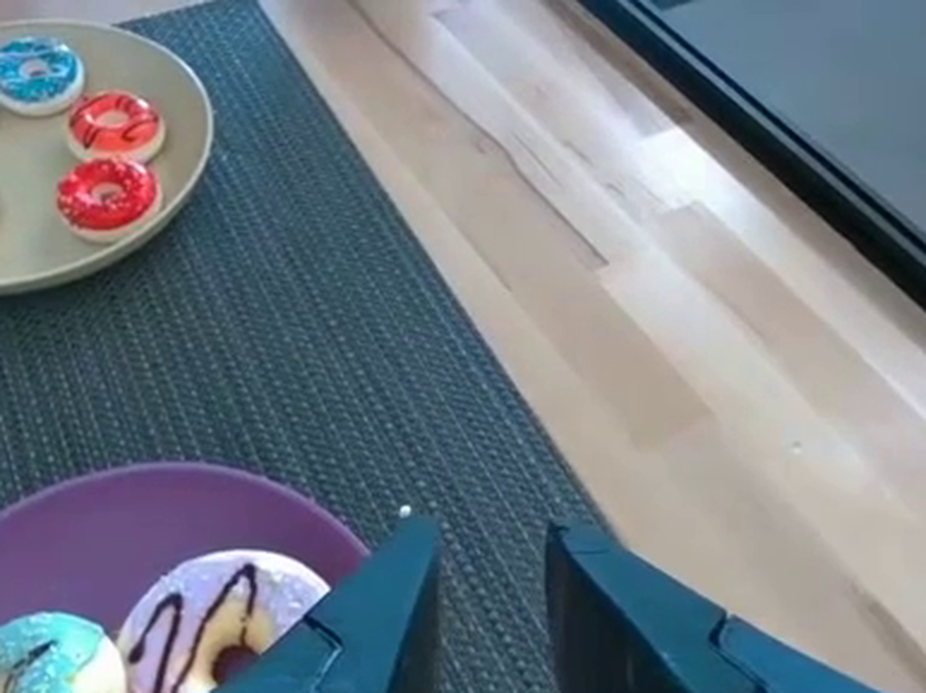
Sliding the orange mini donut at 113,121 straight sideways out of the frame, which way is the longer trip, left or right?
right

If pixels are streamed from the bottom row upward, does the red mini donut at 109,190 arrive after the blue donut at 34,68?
no

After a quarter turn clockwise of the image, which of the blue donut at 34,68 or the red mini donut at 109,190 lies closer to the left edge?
the red mini donut

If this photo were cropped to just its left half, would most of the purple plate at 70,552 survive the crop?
yes

